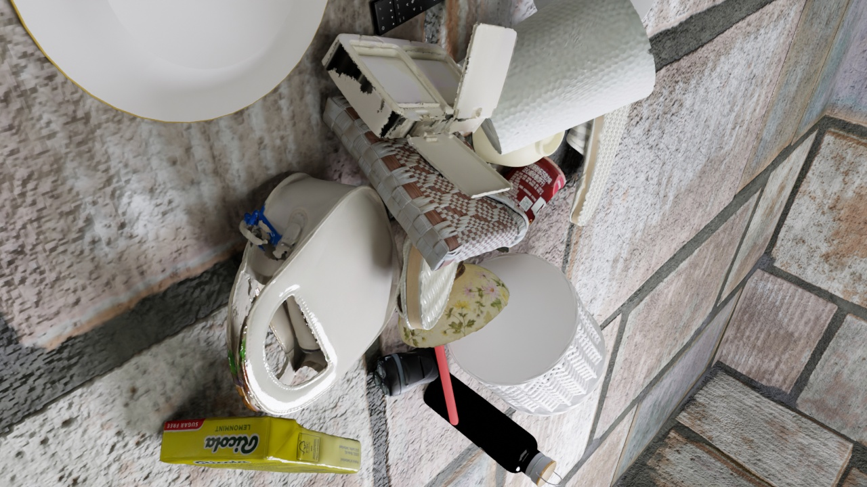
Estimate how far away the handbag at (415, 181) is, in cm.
55.4
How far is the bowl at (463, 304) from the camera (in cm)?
73.9
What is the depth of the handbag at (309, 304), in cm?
55.8
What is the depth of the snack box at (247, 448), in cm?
62.8
